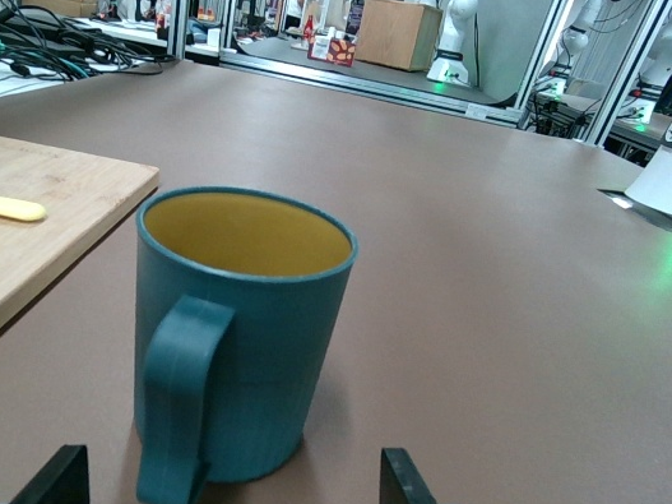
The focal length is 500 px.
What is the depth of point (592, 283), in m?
0.441
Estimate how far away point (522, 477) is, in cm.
21.9
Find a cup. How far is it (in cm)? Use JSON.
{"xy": [242, 416], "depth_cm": 17.1}
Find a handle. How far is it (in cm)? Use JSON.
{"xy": [185, 340], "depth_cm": 13.8}
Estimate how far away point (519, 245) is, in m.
0.500
